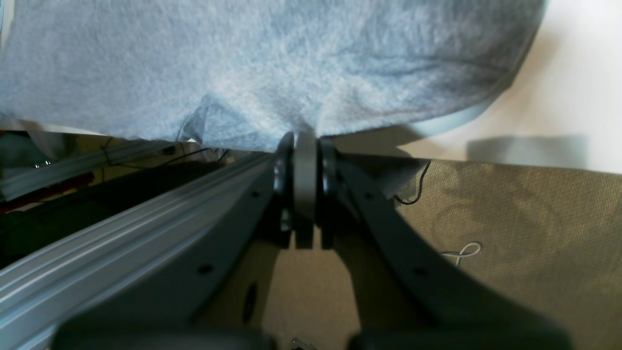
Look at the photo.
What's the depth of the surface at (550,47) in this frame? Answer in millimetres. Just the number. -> 105
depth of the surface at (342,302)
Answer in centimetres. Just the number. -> 131.1
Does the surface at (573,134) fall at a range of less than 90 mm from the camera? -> no
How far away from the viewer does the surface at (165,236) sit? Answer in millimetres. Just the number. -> 300
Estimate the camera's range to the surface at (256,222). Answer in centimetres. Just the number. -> 7.3
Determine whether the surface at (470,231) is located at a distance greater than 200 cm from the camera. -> no
